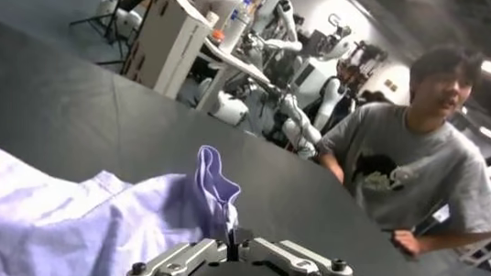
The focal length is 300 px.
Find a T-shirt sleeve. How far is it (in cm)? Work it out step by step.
Pixel: (474, 211)
Edge pixels: (467, 160), (477, 232)
Size in the image = sqrt((477 - 467)^2 + (232 - 160)^2) = 73 px
True size: about 23.8 cm
Distance from the camera = focal length * true size / size in the image = 300 * 23.8 / 73 = 97.8 cm
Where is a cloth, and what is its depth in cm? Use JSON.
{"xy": [10, 257], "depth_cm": 22.0}
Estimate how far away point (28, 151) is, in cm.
30.7
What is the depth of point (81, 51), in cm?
258.1
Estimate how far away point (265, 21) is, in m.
2.760
